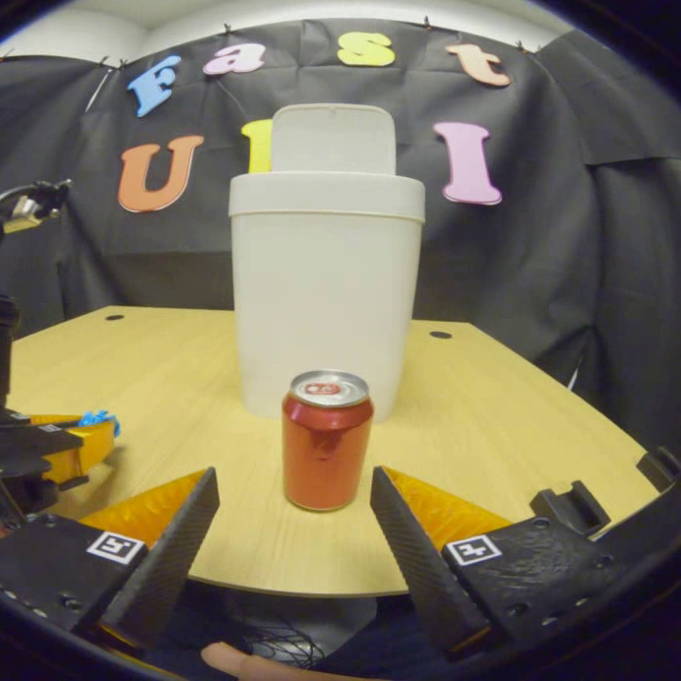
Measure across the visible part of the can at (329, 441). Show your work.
Physical span ≈ 5.9 cm
Endpoints: (282, 441), (368, 441)
Apparent span = 368 − 282 = 86 px
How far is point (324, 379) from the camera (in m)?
0.231
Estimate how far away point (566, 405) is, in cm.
34.9
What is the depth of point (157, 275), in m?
0.891
